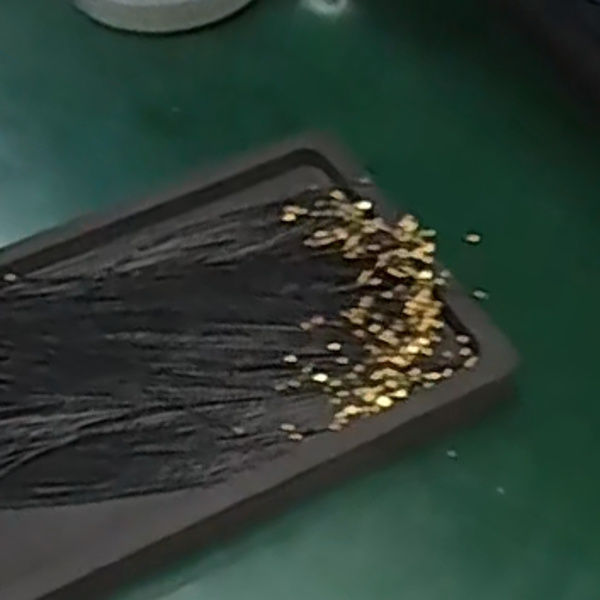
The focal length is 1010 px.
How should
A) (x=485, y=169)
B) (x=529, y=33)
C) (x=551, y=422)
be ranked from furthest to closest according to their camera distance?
1. (x=529, y=33)
2. (x=485, y=169)
3. (x=551, y=422)

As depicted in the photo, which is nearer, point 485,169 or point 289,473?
point 289,473

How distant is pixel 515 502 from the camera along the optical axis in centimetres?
36.6

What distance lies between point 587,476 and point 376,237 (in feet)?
0.405

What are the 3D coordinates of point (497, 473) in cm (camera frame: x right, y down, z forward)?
(7.3, 6.4, 37.3)

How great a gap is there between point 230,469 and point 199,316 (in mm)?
68

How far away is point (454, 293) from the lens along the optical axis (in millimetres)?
400

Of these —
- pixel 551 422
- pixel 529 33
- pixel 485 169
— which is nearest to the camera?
pixel 551 422

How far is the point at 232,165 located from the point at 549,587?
227 millimetres

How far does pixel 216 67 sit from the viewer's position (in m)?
0.508

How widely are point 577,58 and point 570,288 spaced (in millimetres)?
131

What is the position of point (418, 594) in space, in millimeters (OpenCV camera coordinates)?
(41, 101, 341)

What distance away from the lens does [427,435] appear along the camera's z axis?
14.66 inches

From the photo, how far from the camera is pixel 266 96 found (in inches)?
19.33

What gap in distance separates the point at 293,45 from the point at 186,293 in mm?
170

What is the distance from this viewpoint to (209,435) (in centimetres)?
36.5

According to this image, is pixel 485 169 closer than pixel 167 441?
No

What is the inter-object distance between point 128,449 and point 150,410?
0.056 feet

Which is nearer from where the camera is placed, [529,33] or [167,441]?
[167,441]

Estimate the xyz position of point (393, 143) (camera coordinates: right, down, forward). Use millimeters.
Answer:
(40, -67, 454)

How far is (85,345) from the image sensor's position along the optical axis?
1.282ft

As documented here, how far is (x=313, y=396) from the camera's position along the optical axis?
376mm

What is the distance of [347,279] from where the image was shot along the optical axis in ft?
1.320
